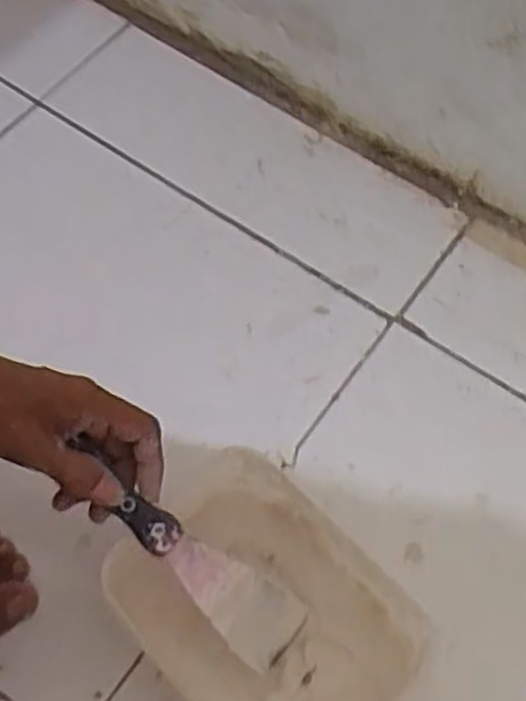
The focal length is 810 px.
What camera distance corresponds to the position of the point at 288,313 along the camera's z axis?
68.8cm

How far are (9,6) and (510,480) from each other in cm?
72.7

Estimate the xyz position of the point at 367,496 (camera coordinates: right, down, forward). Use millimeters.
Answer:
(79, 110, 609)

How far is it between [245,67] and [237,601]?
54.1 cm

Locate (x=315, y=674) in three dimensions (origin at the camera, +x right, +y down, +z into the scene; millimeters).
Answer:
(36, 219, 545)

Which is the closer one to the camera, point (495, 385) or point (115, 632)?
point (115, 632)

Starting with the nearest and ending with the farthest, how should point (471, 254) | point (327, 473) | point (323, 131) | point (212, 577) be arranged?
point (212, 577) → point (327, 473) → point (471, 254) → point (323, 131)

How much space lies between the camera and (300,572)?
0.567 meters

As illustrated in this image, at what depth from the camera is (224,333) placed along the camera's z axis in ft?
2.228

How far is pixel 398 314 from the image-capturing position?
0.683m

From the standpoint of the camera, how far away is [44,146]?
2.622ft

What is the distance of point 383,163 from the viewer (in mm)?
772

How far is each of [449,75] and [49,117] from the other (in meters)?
0.389

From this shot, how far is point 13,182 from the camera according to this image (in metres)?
0.773

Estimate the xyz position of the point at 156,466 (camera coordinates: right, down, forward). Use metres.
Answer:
(-0.065, 0.071, 0.497)

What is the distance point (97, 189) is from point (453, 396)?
38.1cm

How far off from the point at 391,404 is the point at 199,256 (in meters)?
0.219

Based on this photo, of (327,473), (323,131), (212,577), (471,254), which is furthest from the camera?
(323,131)

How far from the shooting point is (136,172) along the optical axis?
774 millimetres

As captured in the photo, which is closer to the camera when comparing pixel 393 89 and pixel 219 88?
pixel 393 89

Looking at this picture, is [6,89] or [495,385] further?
[6,89]

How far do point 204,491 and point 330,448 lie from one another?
4.21 inches

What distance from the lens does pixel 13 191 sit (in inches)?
30.25
